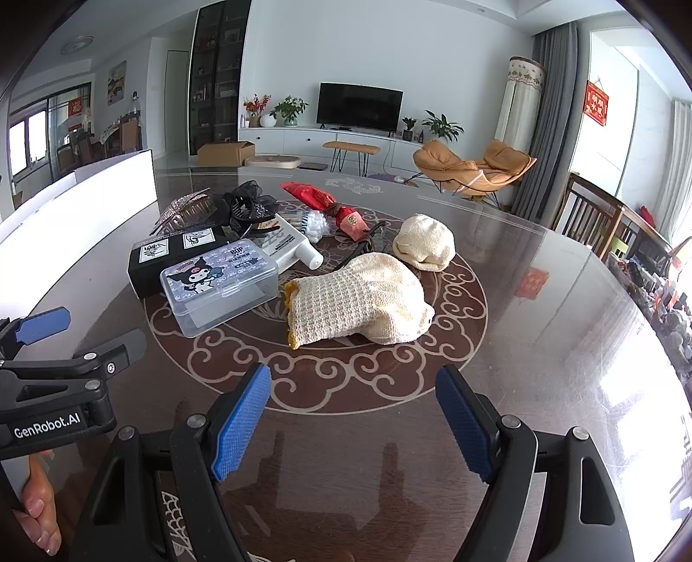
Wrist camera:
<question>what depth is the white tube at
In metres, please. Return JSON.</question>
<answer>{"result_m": 0.240}</answer>
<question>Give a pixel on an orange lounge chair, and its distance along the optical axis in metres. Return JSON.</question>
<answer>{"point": [472, 169], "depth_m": 1.461}</answer>
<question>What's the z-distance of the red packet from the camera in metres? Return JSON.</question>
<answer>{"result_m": 0.320}</answer>
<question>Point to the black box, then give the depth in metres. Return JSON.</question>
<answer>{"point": [173, 255], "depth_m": 0.197}</answer>
